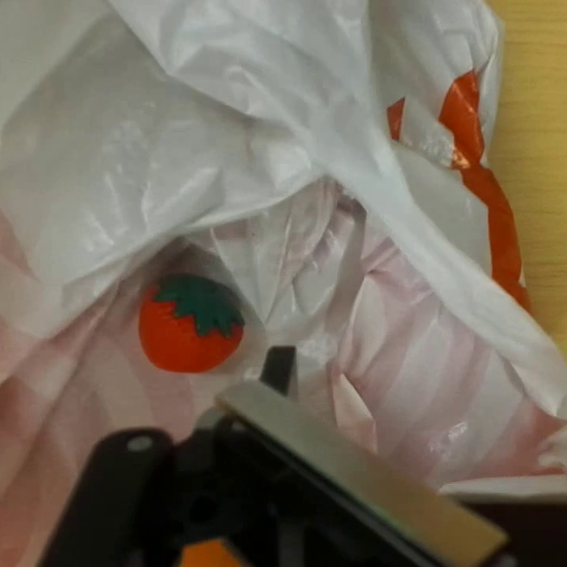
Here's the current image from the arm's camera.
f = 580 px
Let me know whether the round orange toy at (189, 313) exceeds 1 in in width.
yes
